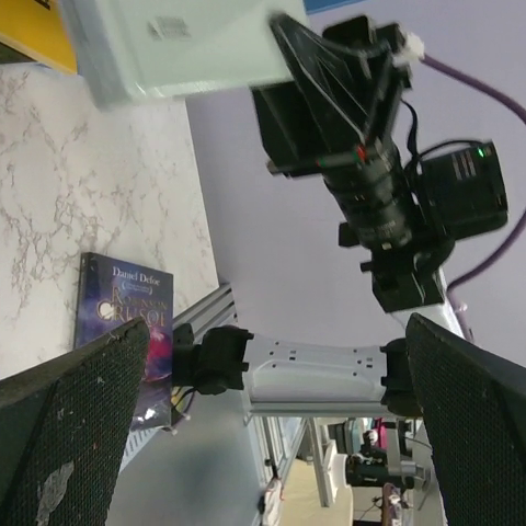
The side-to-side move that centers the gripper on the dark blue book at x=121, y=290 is 0.201 m left.
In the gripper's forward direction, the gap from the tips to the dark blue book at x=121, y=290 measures 0.245 m.
